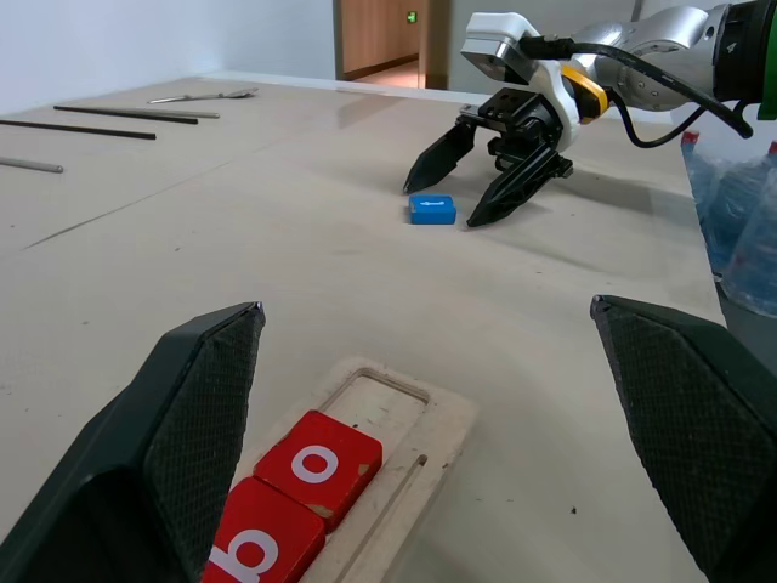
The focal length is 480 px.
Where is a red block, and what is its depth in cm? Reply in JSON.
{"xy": [324, 462], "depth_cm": 15.2}
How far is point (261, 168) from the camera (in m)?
0.436
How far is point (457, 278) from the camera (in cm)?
27.3
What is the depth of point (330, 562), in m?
0.131
